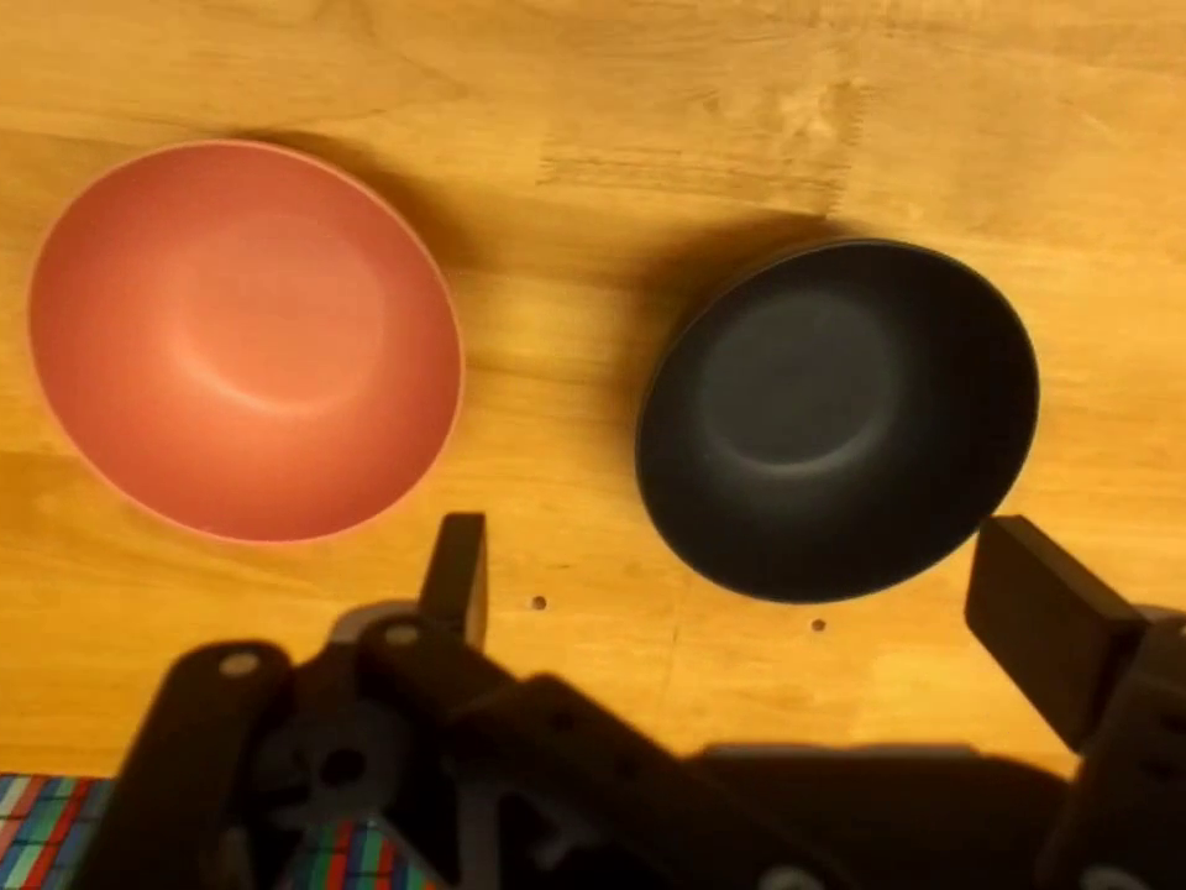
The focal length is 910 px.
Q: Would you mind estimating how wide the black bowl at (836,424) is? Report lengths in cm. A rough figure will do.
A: 18cm
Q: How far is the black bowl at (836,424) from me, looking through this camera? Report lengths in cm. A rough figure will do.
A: 45cm
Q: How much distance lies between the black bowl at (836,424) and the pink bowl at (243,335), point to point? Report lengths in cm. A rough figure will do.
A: 29cm
